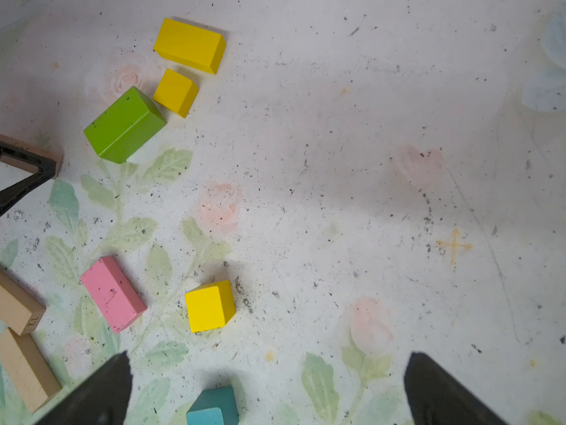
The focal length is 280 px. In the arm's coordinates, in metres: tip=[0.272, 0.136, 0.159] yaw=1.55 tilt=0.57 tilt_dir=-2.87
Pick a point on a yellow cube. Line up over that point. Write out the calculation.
Yellow cube: pixel (210, 301)
Where the gripper would land: (298, 284)
Gap right in the image ≈ -0.067 m
Gap up in the image ≈ -0.008 m
Image right, in the arm's axes = (cos(yaw), sin(yaw)) = (cos(1.55), sin(1.55)) = (0.021, 1.000)
Image up, in the arm's axes = (-sin(yaw), cos(yaw)) = (-1.000, 0.021)
Move = gap right × image right + gap up × image up = -0.067 × (0.021, 1.000) + (-0.008) × (-1.000, 0.021) = (0.007, -0.067) m
Target = tip + move = (0.272, 0.136) + (0.007, -0.067) = (0.279, 0.069) m
Distance to move = √(0.007² + (-0.067)²) = 0.067 m
Lined up before moving (within 0.02 m)? 0.067 ≥ 0.02, so no
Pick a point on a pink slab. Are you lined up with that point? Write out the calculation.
Pink slab: pixel (113, 292)
Where the gripper would land: (298, 284)
Gap right in the image ≈ -0.166 m
Gap up in the image ≈ -0.007 m
Image right, in the arm's axes = (cos(yaw), sin(yaw)) = (cos(1.55), sin(1.55)) = (0.021, 1.000)
Image up, in the arm's axes = (-sin(yaw), cos(yaw)) = (-1.000, 0.021)
Move = gap right × image right + gap up × image up = -0.166 × (0.021, 1.000) + (-0.007) × (-1.000, 0.021) = (0.004, -0.166) m
Target = tip + move = (0.272, 0.136) + (0.004, -0.166) = (0.276, -0.030) m
Distance to move = √(0.004² + (-0.166)²) = 0.166 m
Lined up (within 0.02 m)? 0.166 ≥ 0.02, so no
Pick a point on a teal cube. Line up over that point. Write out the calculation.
Teal cube: pixel (213, 418)
Where the gripper would land: (298, 284)
Gap right in the image ≈ -0.064 m
Gap up in the image ≈ -0.090 m
Image right, in the arm's axes = (cos(yaw), sin(yaw)) = (cos(1.55), sin(1.55)) = (0.021, 1.000)
Image up, in the arm's axes = (-sin(yaw), cos(yaw)) = (-1.000, 0.021)
Move = gap right × image right + gap up × image up = -0.064 × (0.021, 1.000) + (-0.090) × (-1.000, 0.021) = (0.089, -0.066) m
Target = tip + move = (0.272, 0.136) + (0.089, -0.066) = (0.361, 0.070) m
Distance to move = √(0.089² + (-0.066)²) = 0.111 m
Lined up before moving (within 0.02 m)? 0.111 ≥ 0.02, so no
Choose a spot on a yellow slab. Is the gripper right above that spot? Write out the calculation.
Yellow slab: pixel (188, 45)
Where the gripper would land: (298, 284)
Gap right in the image ≈ -0.096 m
Gap up in the image ≈ 0.201 m
Image right, in the arm's axes = (cos(yaw), sin(yaw)) = (cos(1.55), sin(1.55)) = (0.021, 1.000)
Image up, in the arm's axes = (-sin(yaw), cos(yaw)) = (-1.000, 0.021)
Move = gap right × image right + gap up × image up = -0.096 × (0.021, 1.000) + 0.201 × (-1.000, 0.021) = (-0.203, -0.092) m
Target = tip + move = (0.272, 0.136) + (-0.203, -0.092) = (0.069, 0.044) m
Distance to move = √((-0.203)² + (-0.092)²) = 0.223 m
Lined up (within 0.02 m)? 0.223 ≥ 0.02, so no
